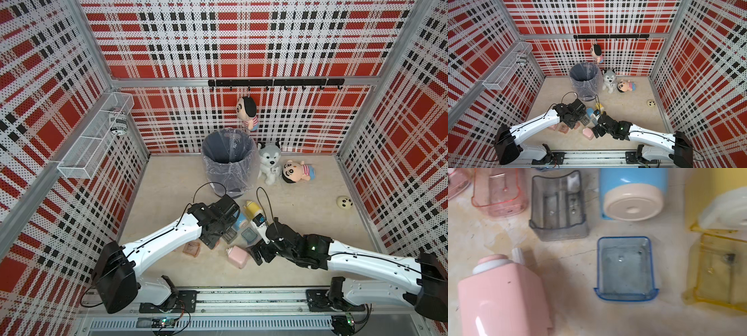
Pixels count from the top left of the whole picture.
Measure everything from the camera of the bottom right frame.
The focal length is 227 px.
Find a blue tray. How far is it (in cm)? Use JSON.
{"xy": [625, 269], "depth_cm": 23.9}
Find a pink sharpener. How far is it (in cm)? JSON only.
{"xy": [502, 309], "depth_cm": 16.8}
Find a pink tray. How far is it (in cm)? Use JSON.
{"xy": [498, 185], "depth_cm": 29.0}
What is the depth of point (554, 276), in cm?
24.9
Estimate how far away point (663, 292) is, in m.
0.23
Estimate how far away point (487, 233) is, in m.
0.27
